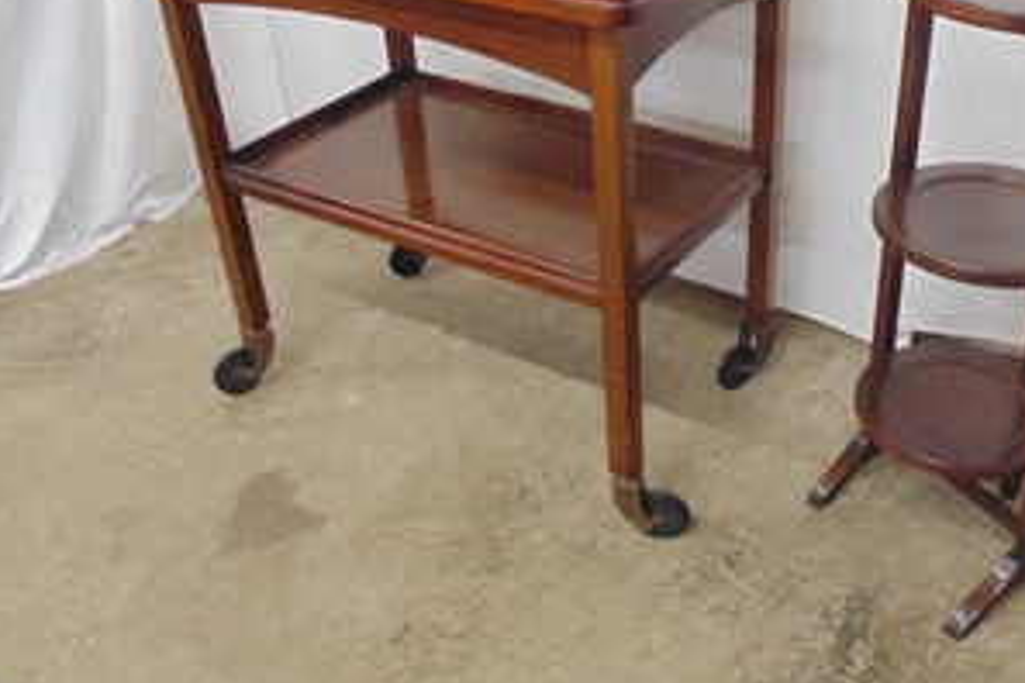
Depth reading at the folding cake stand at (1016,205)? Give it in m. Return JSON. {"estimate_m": 1.43}
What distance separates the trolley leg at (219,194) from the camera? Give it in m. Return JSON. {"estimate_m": 1.63}
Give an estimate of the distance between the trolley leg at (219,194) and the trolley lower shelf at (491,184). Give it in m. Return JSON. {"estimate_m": 0.32}
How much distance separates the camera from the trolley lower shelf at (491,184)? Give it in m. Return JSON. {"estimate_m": 1.62}
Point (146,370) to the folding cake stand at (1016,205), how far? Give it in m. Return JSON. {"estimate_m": 1.09}
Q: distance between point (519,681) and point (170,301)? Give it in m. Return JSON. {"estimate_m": 0.84}
